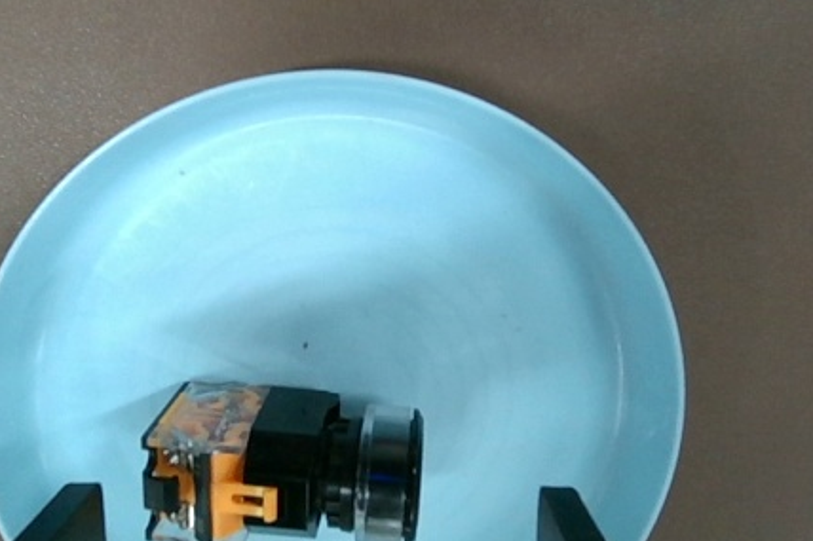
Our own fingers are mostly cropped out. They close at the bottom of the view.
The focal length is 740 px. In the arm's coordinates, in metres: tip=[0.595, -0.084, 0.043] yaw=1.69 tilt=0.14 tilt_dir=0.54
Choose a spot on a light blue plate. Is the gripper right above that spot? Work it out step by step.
Light blue plate: at (323, 223)
Going straight down, the gripper lands at: (320, 504)
Error right in the picture ≈ 0.002 m
Error up in the picture ≈ 0.061 m
Picture right, in the arm's axes = (cos(yaw), sin(yaw)) = (cos(1.69), sin(1.69)) = (-0.119, 0.993)
Picture up, in the arm's axes = (-sin(yaw), cos(yaw)) = (-0.993, -0.119)
Move = error right * picture right + error up * picture up = 0.002 * (-0.119, 0.993) + 0.061 * (-0.993, -0.119) = (-0.061, -0.005) m
Goal = tip + move = (0.595, -0.084) + (-0.061, -0.005) = (0.534, -0.089) m
Distance to move = sqrt((-0.061)^2 + (-0.005)^2) = 0.061 m
Lined up (within 0.02 m)? 0.061 >= 0.02, so no
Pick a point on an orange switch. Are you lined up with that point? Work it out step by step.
Orange switch: at (282, 462)
Going straight down, the gripper lands at: (320, 504)
Error right in the picture ≈ -0.009 m
Error up in the picture ≈ 0.010 m
Picture right, in the arm's axes = (cos(yaw), sin(yaw)) = (cos(1.69), sin(1.69)) = (-0.119, 0.993)
Picture up, in the arm's axes = (-sin(yaw), cos(yaw)) = (-0.993, -0.119)
Move = error right * picture right + error up * picture up = -0.009 * (-0.119, 0.993) + 0.010 * (-0.993, -0.119) = (-0.009, -0.010) m
Goal = tip + move = (0.595, -0.084) + (-0.009, -0.010) = (0.586, -0.094) m
Distance to move = sqrt((-0.009)^2 + (-0.010)^2) = 0.013 m
Lined up (within 0.02 m)? 0.013 < 0.02, so yes
